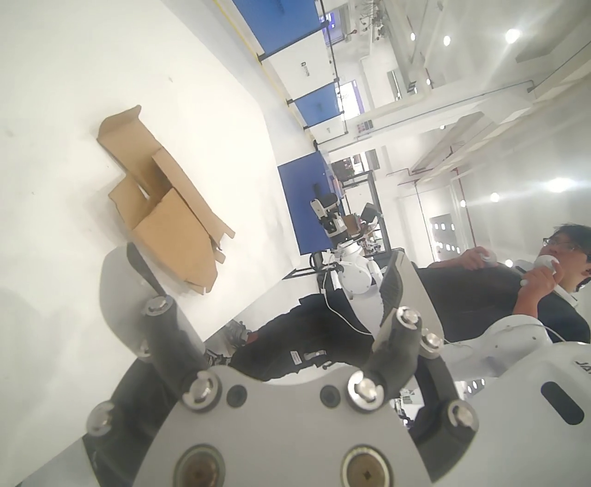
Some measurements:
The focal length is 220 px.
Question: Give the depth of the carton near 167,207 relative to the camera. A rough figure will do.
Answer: From the lens, the carton near 167,207 is about 27 centimeters away.

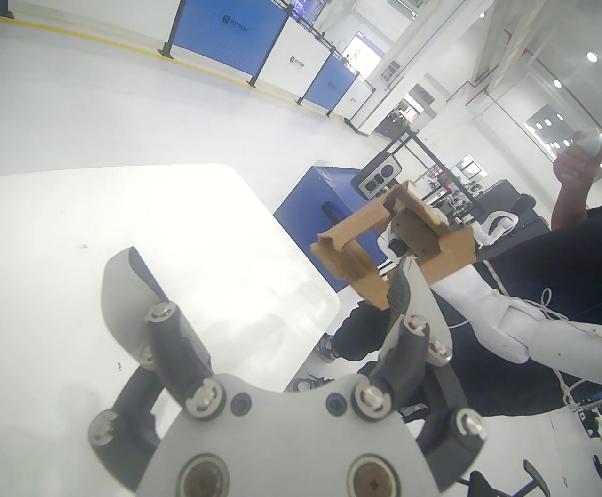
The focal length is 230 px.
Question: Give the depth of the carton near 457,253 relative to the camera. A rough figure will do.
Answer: From the lens, the carton near 457,253 is about 17 centimeters away.

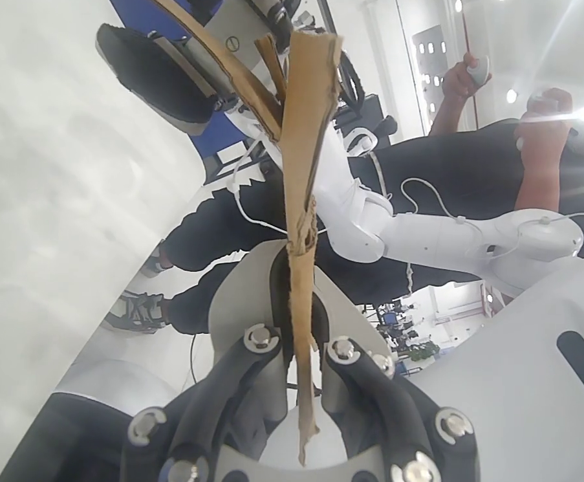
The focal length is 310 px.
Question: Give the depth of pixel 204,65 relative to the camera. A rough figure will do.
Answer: From the lens, pixel 204,65 is about 19 centimeters away.

